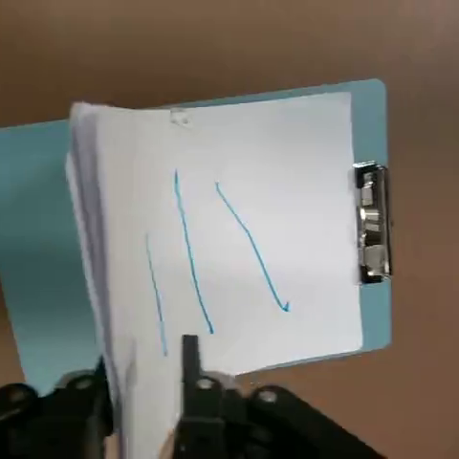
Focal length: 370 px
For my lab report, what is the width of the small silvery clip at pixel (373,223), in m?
Roughly 0.026 m.
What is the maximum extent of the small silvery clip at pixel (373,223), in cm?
close to 10.0 cm
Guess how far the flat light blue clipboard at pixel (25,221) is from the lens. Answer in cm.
I'd estimate 27.4 cm.
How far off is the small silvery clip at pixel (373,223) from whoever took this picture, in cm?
Close to 29.8 cm.
